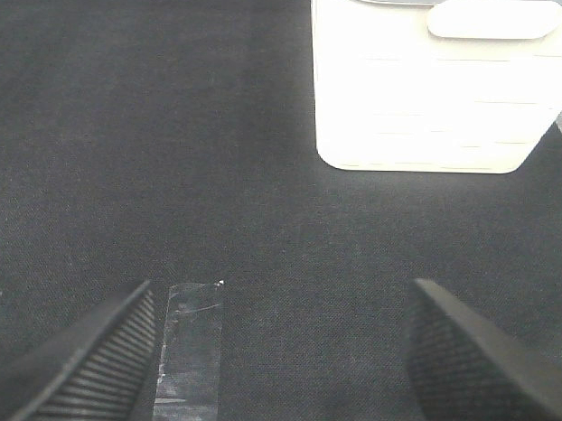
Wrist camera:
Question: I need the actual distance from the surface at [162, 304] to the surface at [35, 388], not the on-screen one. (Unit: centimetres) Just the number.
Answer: 29.1

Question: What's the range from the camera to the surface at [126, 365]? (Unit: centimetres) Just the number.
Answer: 9.9

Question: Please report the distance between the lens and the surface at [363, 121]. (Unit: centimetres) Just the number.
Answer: 36.9

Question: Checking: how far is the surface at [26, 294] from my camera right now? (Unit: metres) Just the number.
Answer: 0.354

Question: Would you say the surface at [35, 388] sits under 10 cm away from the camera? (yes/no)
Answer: yes

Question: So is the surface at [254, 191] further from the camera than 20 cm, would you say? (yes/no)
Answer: yes

